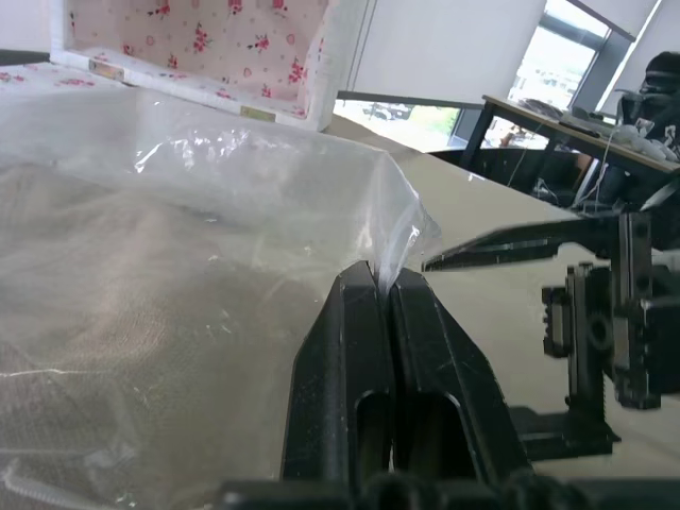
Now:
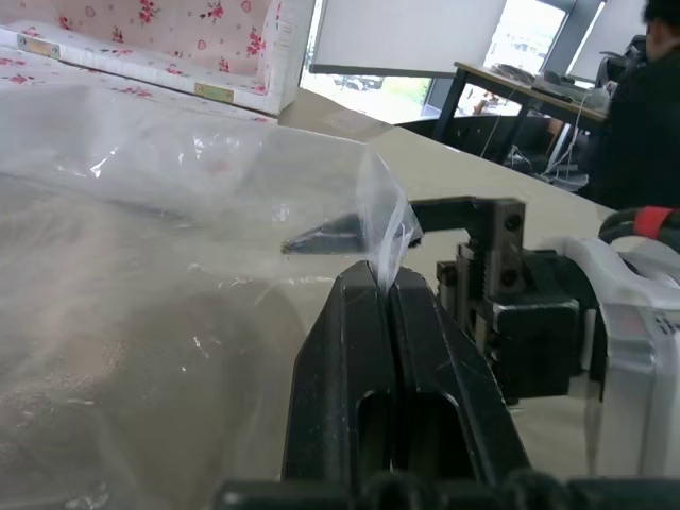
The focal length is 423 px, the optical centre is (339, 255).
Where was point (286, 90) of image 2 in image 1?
[323, 115]
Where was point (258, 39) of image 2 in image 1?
[300, 69]
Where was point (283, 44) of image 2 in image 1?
[324, 73]
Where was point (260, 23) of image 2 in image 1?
[303, 55]
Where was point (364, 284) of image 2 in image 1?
on the gripper
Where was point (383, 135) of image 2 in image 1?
[410, 160]
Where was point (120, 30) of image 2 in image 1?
[175, 57]
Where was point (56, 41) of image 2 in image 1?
[121, 66]
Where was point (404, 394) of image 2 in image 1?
on the gripper
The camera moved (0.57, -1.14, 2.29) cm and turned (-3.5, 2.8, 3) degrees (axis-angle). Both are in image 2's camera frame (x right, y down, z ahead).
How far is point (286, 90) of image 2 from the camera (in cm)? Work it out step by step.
In image 1: (323, 115)
Lens distortion: small
Corrected for the turn = (323, 115) rotated by (3.5, -2.8, -3) degrees = (293, 87)
Parallax in x = 293 - 286 = 7 px, too small to triangulate
Depth by eye ≈ 46.6 cm
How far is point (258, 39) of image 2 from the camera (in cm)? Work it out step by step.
In image 1: (300, 69)
Lens distortion: small
Corrected for the turn = (300, 69) rotated by (3.5, -2.8, -3) degrees = (267, 39)
Parallax in x = 267 - 258 = 9 px, too small to triangulate
Depth by eye ≈ 47.6 cm
